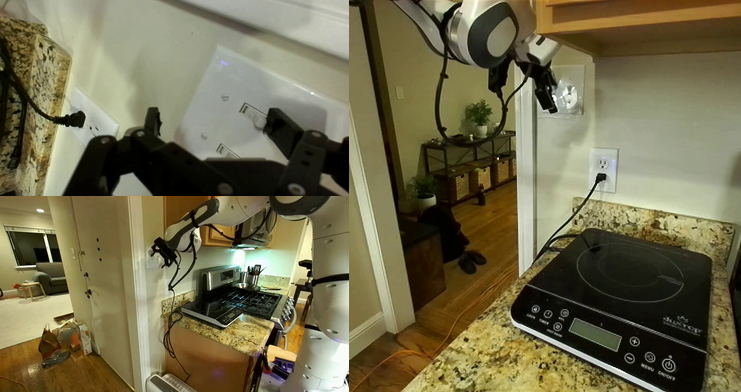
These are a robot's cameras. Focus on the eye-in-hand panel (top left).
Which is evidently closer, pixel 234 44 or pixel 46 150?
pixel 234 44

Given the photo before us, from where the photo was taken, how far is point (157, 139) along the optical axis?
0.110 m

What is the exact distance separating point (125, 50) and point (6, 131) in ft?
1.169

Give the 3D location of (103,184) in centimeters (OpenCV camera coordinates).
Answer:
(-2.9, 3.5, 8.2)

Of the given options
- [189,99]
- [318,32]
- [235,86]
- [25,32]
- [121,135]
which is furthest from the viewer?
[25,32]

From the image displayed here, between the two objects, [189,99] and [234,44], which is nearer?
[234,44]

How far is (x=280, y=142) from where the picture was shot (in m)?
0.138

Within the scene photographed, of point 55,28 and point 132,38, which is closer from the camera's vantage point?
point 132,38

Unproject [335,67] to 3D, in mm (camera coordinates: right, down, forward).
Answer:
(113, -22, 141)

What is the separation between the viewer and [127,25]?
260 mm

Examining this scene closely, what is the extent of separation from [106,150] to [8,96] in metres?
0.417

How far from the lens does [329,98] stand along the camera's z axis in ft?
0.470

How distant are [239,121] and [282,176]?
0.107 meters

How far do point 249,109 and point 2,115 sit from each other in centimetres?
45.9

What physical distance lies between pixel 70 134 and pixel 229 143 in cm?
29.8

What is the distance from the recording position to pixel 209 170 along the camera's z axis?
7.8 cm

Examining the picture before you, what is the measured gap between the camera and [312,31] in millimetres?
137

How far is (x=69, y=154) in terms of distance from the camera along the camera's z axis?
0.371 m

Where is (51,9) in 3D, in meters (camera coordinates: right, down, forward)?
(-0.233, -0.167, 0.376)

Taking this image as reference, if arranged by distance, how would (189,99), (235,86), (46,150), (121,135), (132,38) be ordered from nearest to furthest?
(235,86), (189,99), (132,38), (121,135), (46,150)

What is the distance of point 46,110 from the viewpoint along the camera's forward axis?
1.218 ft

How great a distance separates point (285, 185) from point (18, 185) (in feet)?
2.051

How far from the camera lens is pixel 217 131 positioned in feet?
0.635
